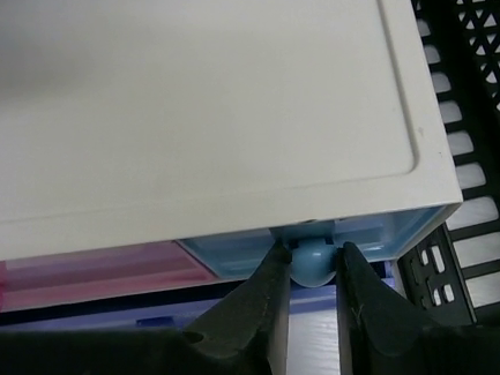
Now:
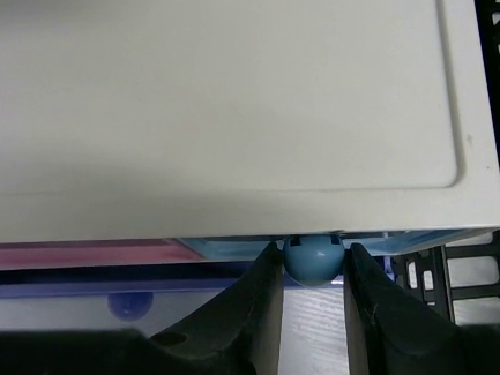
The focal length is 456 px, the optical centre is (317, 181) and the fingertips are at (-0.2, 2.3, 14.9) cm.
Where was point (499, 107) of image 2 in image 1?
[480, 93]
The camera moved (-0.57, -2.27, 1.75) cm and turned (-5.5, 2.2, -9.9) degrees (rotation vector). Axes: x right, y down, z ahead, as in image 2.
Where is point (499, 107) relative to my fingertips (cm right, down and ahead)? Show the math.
Match in image 1: (480, 93)
Lens distortion: small
With the camera's turn undone = (480, 93) rotated by (5.5, -2.2, 9.9) degrees = (480, 77)
Shift in y = 77 - 107 = -30 px
Pixels from centre = 77 - 181 = -104 px
Depth = (focal length * move down - pixels from centre * move ahead) / shift = (456 * (-2.27) - (-104) * 1.75) / (-30) = (-1035.12 - (-182)) / (-30) = -853.12 / (-30) = 28.4 cm
Right of the camera = (x - centre x) * depth / focal length = (499 - 317) * 28.4 / 456 = 11.3 cm
Down from the camera = (y - centre y) * depth / focal length = (107 - 181) * 28.4 / 456 = -4.6 cm
From the fingertips = (right, down, depth) - fingertips = (11.3, -4.6, 28.4) - (-0.2, 2.3, 14.9) = (11.5, -6.9, 13.5) cm
Is that point where the fingertips would close? no
